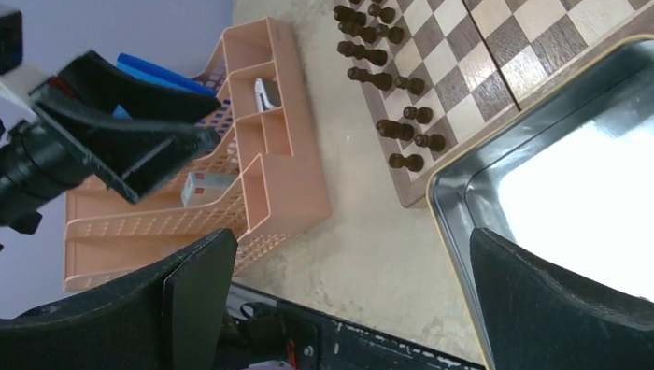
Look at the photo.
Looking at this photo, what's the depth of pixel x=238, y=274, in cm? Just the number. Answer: 75.7
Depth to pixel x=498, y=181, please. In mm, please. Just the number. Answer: 326
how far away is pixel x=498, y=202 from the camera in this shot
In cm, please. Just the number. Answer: 32.5
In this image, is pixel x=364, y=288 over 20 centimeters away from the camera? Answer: yes
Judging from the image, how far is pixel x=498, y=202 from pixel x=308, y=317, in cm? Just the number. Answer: 33.3
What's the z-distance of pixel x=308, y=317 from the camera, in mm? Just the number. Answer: 559
